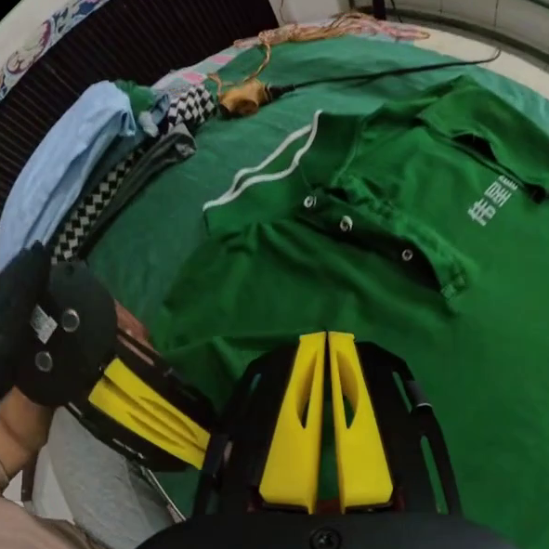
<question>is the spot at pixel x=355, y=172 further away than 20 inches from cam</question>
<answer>nope</answer>
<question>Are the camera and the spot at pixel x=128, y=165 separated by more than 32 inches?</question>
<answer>nope</answer>
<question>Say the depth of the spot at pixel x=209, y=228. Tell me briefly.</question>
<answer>13.2 inches or so.</answer>
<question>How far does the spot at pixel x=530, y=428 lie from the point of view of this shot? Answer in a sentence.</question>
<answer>Its depth is about 4.6 inches.</answer>
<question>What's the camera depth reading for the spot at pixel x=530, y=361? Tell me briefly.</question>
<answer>Approximately 5.6 inches.</answer>
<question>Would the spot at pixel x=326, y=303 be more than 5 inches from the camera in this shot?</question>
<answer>yep</answer>
